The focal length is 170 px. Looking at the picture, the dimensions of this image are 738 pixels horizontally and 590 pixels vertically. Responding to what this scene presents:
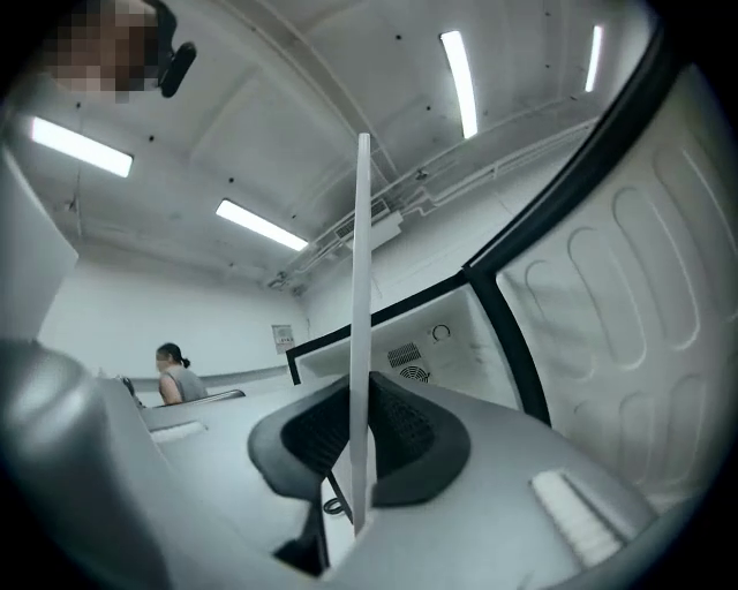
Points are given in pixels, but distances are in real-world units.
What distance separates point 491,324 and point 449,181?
2.974m

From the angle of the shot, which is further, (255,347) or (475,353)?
(255,347)

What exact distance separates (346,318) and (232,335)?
1.924 metres

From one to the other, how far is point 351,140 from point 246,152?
1216mm

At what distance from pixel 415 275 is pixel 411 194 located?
1291 millimetres

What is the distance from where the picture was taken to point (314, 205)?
245.2cm

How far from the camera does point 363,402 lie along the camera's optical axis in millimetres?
88

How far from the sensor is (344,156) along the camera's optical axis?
75.18 inches

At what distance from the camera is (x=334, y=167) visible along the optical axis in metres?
2.020

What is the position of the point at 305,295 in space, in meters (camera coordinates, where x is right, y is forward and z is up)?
(-1.419, 3.785, -0.091)

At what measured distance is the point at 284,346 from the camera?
288.7 centimetres

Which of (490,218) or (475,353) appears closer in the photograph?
(475,353)

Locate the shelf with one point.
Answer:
(363, 312)

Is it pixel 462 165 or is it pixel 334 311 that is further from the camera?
pixel 334 311

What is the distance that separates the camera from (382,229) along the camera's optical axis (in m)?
2.627

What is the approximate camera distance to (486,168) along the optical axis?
1.946m

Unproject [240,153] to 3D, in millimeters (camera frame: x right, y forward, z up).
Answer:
(-1412, 1361, 1527)

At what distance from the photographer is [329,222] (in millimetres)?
2884
